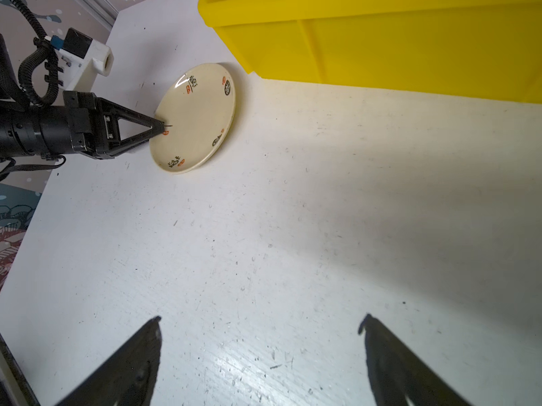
**Question:** The cream plate at (195, 110) is where the yellow bin at (502, 49) has to end up. Which way does it move, left or right?
**Answer:** Left

**Question:** Is the cream plate at (195, 110) farther from the camera than the yellow bin at (502, 49)? Answer farther if so, closer if not.
**Answer:** Farther

